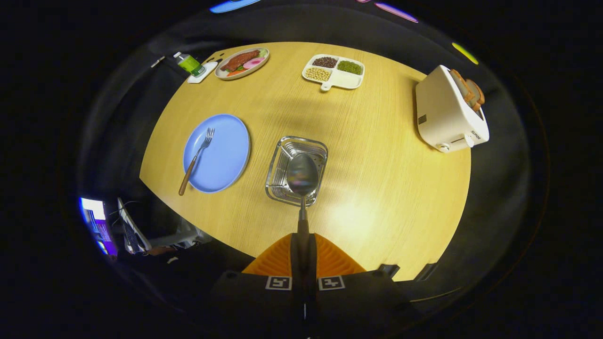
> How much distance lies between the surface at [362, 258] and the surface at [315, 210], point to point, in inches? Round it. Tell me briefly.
The straight-line distance between the surface at [362, 258] and the surface at [315, 210] is 6 in.
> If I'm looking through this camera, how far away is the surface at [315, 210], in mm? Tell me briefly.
The camera is separated from the surface at [315, 210] by 291 mm.
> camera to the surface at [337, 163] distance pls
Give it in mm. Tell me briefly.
The surface at [337, 163] lies at roughly 298 mm from the camera.
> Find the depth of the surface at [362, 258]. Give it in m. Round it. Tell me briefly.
The depth of the surface at [362, 258] is 0.26 m.
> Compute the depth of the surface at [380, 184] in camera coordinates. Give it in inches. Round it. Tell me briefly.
The surface at [380, 184] sits 11 in from the camera.
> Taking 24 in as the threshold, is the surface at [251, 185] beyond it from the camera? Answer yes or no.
no
